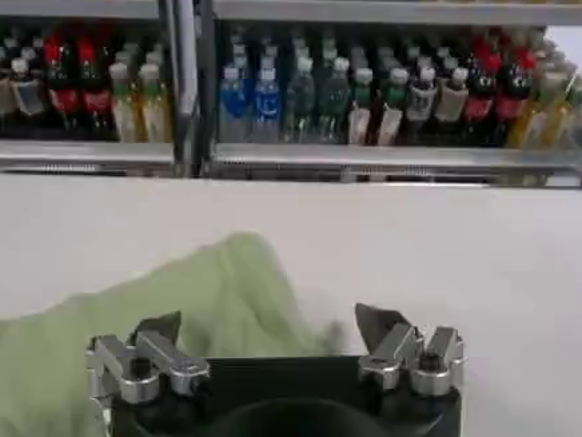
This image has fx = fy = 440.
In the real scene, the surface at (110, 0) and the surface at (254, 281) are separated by 83 cm, point to point.
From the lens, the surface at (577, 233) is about 31 cm away.
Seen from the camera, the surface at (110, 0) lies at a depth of 85 cm.
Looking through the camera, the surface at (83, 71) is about 96 cm away.
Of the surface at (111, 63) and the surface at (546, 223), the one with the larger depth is the surface at (111, 63).
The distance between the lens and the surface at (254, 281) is 25 cm.
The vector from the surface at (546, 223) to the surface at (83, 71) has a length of 97 cm.
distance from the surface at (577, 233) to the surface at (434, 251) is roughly 11 cm
